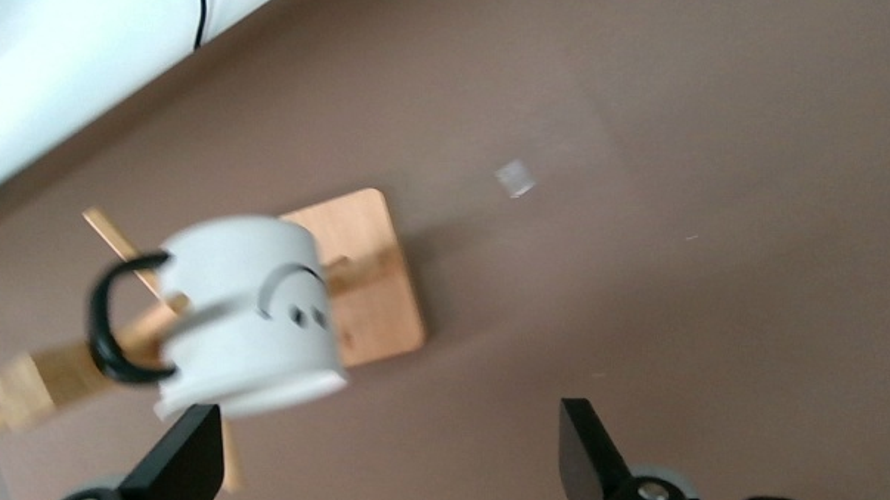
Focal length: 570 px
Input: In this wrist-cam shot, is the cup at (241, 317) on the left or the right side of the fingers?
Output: left
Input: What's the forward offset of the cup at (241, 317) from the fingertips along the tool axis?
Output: 97 mm
